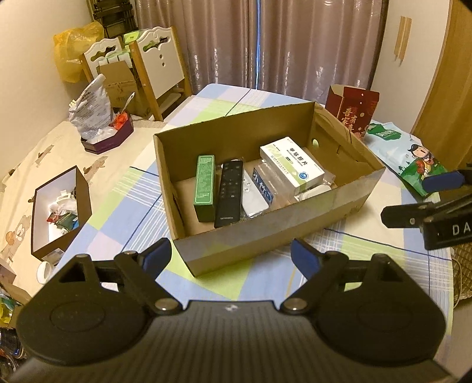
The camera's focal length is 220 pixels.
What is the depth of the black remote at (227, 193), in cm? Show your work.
True size ≈ 4.2 cm
Opposite edges: (217, 193), (241, 194)
Size in pixels = √((241 − 217)² + (194 − 193)²) = 24 px
Distance = focal length × true size / size in pixels = 220 × 4.2 / 24 = 38.5 cm
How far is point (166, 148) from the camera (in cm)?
38.2
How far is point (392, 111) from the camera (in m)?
0.782
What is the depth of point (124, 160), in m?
0.903
